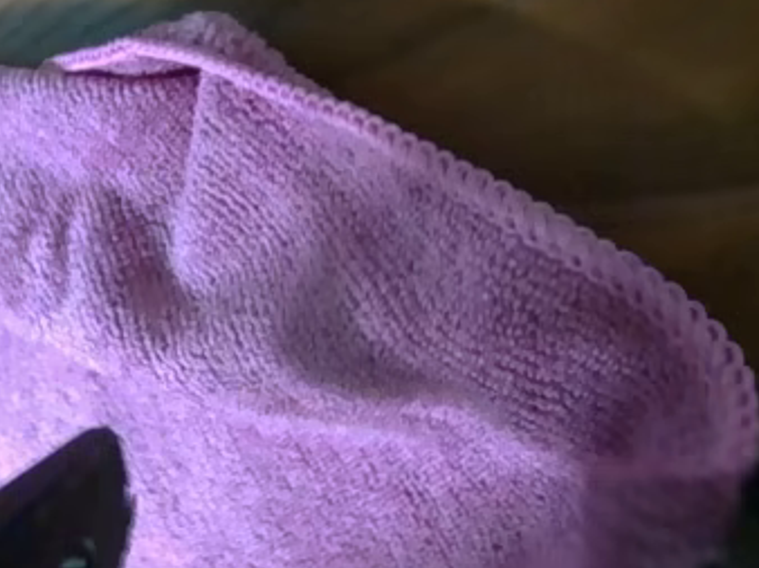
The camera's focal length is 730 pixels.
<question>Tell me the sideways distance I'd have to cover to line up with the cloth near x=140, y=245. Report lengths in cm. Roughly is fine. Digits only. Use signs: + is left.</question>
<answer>+5</answer>
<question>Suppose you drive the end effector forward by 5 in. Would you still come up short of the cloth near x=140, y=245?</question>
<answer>no</answer>
